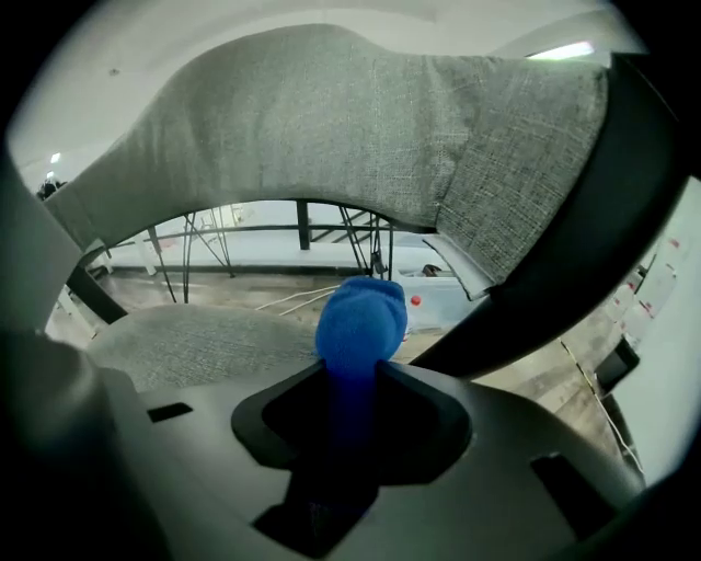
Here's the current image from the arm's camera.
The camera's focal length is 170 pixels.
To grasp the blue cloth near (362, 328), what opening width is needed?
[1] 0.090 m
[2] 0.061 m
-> 2
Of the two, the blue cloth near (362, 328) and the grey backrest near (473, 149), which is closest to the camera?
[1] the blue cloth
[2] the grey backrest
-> 2
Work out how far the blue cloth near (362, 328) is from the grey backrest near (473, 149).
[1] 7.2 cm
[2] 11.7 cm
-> 2
